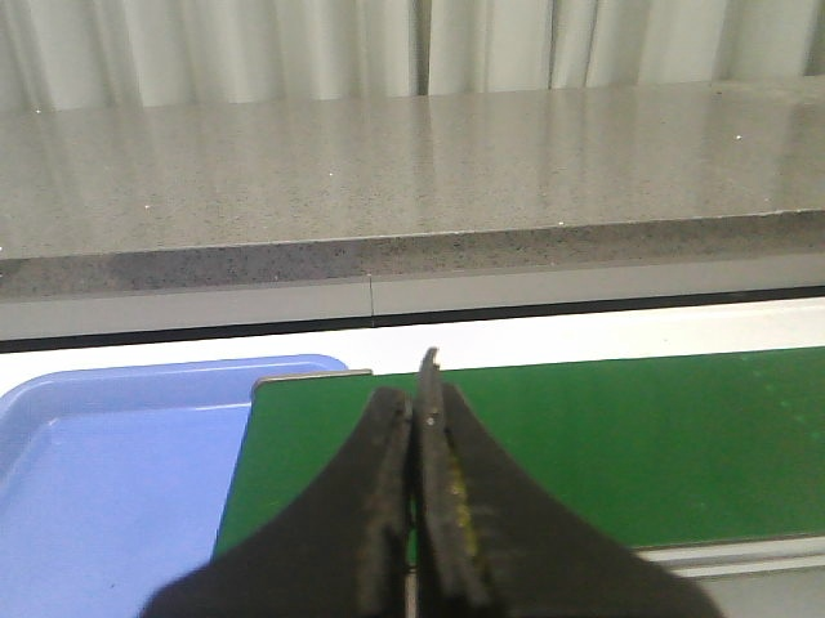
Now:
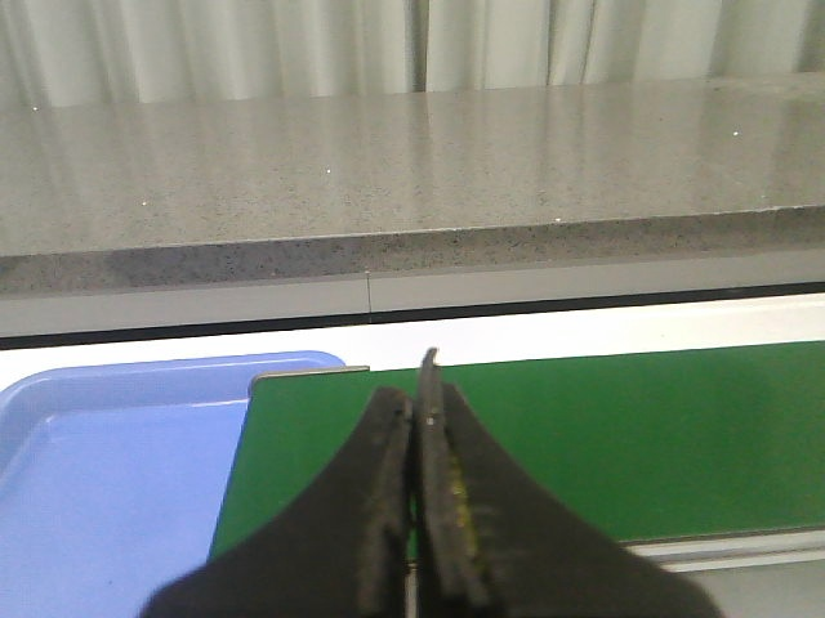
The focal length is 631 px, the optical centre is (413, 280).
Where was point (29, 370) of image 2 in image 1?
[30, 373]
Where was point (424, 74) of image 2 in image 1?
[426, 77]
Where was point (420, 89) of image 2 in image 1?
[423, 92]
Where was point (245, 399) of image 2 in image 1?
[247, 403]
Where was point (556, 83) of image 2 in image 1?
[558, 86]
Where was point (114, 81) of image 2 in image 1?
[116, 84]
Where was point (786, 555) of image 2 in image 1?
[792, 561]
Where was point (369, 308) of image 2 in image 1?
[371, 311]
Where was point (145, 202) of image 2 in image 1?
[147, 205]
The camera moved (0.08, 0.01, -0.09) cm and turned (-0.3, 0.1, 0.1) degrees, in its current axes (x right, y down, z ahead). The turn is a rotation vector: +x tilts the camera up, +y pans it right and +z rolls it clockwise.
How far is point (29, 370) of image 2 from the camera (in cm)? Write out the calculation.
Same point in image 1: (30, 373)
Lens distortion: small
Without the rotation = (30, 373) rotated by (0.3, -0.1, -0.1) degrees = (29, 370)
Shift in x = 29 − 29 = 0 px, too small to triangulate
Depth ≈ 55.3 cm
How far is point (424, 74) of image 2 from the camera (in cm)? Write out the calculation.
Same point in image 1: (426, 77)
Lens distortion: small
Without the rotation = (426, 77) rotated by (0.3, -0.1, -0.1) degrees = (425, 73)
Shift in x = 425 − 424 = 1 px, too small to triangulate
Depth ≈ 110.7 cm
